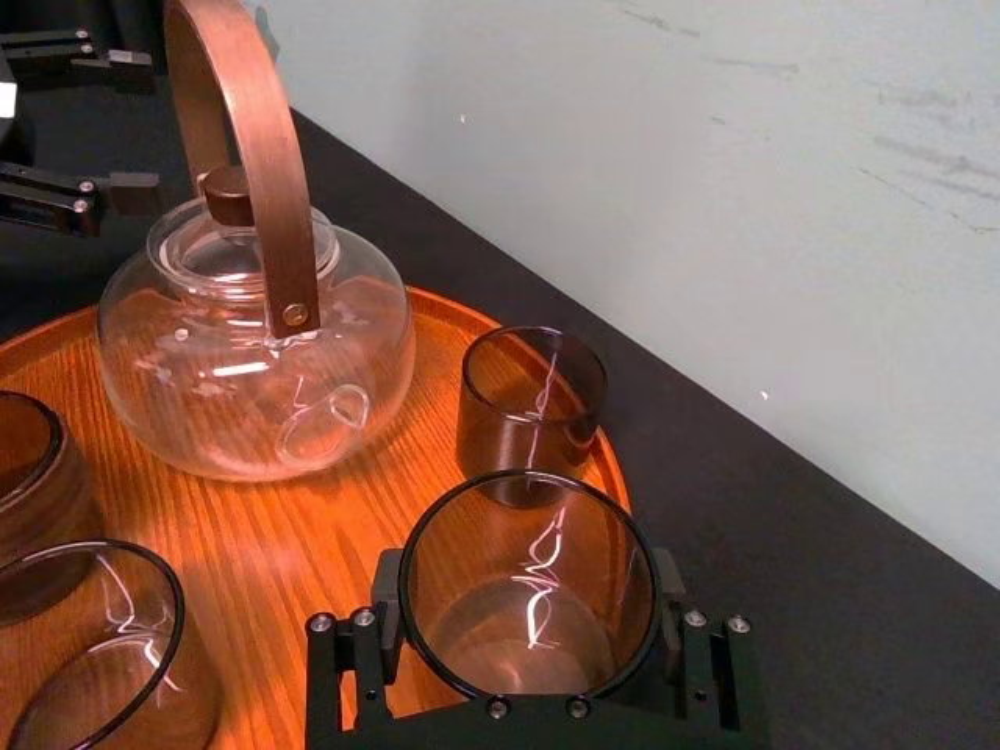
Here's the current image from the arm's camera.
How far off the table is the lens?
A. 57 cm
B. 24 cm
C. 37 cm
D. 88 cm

B

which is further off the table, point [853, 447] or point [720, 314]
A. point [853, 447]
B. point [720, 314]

B

